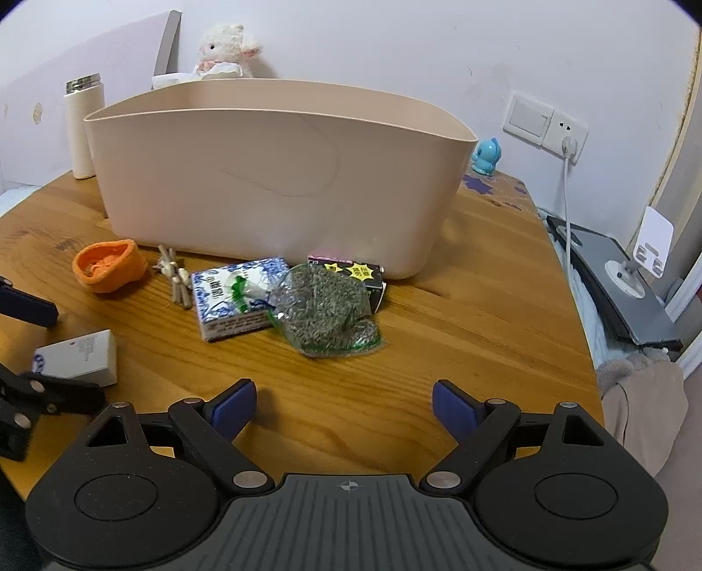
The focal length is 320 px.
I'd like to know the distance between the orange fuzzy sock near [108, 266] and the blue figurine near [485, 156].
56.8 centimeters

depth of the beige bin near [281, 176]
17.7 centimeters

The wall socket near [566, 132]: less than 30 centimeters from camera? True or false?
False

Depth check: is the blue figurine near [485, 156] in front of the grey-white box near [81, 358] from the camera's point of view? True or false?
False

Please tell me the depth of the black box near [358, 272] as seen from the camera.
21.2 centimeters

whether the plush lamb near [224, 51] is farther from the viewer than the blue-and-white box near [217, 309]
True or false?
True

